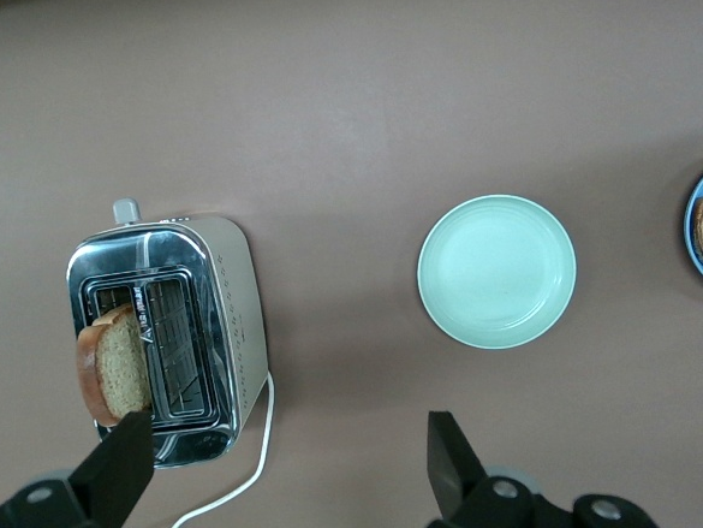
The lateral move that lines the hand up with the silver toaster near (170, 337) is 5.7 in left.
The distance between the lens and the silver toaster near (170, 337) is 18.6 in.
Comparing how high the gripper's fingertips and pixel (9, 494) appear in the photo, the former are higher.
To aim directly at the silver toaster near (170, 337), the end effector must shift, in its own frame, down.
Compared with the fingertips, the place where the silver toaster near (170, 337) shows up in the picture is higher.
